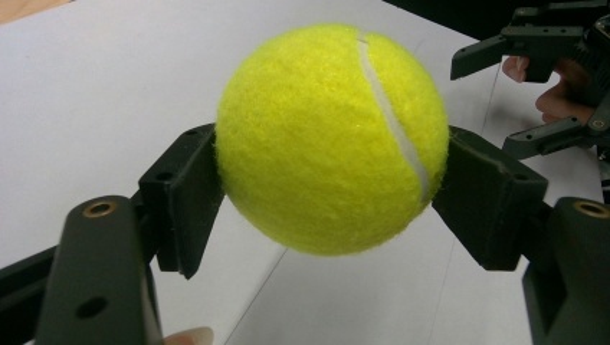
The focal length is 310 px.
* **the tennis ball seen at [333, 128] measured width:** 60mm
